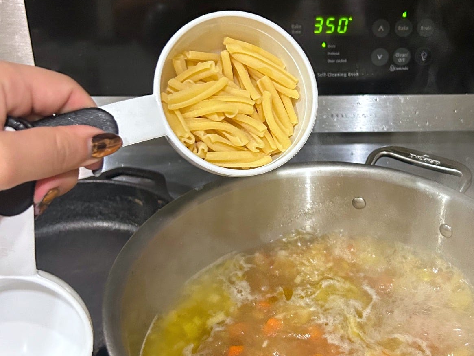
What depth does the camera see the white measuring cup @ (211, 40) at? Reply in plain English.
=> 21.8 in or so.
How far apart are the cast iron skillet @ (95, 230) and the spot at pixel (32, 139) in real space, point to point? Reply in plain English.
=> Approximately 9.9 in.
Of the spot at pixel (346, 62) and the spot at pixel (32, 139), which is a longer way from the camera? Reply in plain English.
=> The spot at pixel (346, 62) is the more distant one.
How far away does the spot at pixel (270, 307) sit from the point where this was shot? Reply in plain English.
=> 23.8 in from the camera.
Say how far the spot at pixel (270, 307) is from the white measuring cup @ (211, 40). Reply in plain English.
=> It's about 7.4 in.
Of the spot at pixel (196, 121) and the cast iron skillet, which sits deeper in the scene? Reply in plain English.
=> the cast iron skillet
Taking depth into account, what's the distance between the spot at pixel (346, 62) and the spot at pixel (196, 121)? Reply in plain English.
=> Looks like 4.8 in.
